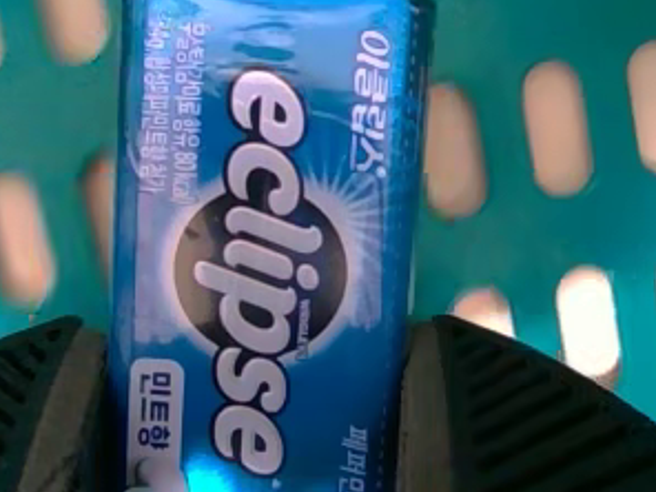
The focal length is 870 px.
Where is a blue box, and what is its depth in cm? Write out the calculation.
Location: (271, 96)
Edges: (113, 270), (405, 287)
Span in pixels = sqrt((405 - 113)**2 + (287 - 270)**2) = 292 px
Physical span ~ 3.8 cm
Depth = focal length * physical span / span in pixels = 870 * 3.8 / 292 = 11.3 cm
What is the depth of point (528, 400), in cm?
10.4
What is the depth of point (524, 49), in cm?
14.2
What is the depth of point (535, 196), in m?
0.146
